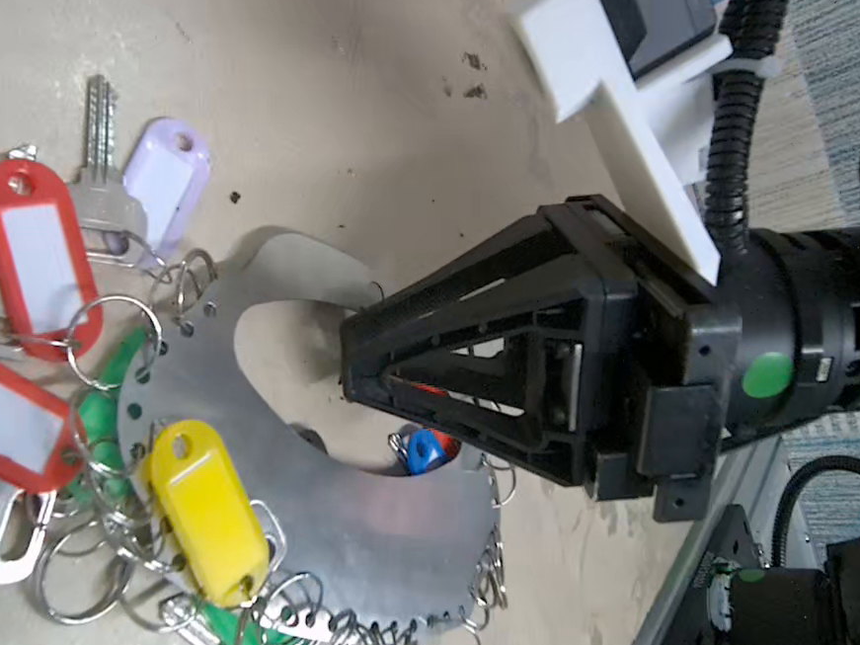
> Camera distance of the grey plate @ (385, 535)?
roughly 0.233 m
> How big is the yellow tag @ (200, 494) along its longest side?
roughly 0.049 m
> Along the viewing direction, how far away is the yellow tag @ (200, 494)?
roughly 0.173 m
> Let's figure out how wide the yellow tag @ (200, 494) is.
roughly 0.020 m
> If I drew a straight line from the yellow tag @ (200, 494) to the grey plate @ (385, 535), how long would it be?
roughly 0.084 m
